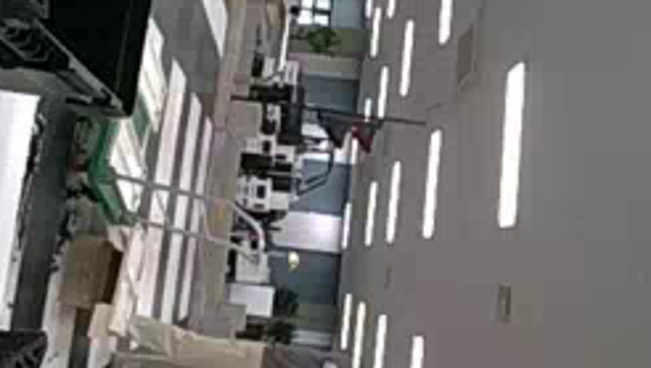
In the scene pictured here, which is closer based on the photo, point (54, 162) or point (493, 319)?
point (54, 162)

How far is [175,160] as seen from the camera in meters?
4.826

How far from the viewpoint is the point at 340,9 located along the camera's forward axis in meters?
11.948

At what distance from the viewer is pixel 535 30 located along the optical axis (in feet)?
15.012

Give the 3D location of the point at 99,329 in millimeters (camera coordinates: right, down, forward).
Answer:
(-1108, 715, 2705)

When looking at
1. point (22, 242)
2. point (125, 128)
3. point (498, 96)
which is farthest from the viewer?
point (498, 96)

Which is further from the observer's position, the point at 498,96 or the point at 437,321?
the point at 437,321

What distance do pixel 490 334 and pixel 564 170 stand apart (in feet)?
5.118

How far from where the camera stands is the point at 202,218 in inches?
271.51

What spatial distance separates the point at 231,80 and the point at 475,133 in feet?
9.405

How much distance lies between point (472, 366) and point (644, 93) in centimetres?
279.4

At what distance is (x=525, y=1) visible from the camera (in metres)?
4.894

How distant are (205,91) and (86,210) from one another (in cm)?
334.7

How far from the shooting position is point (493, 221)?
498.3 centimetres

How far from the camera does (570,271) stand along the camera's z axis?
3584 mm

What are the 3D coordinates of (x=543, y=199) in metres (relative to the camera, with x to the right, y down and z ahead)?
(1.461, 0.106, 4.088)

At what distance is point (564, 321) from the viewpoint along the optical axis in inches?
140.89

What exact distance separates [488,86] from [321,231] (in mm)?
6888

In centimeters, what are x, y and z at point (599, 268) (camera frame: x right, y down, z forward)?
(145.3, 45.4, 326.9)

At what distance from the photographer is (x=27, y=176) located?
7.065 ft

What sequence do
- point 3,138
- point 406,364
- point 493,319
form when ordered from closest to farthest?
point 3,138 → point 493,319 → point 406,364

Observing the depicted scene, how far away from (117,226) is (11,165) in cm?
249.7

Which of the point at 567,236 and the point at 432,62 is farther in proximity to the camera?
the point at 432,62
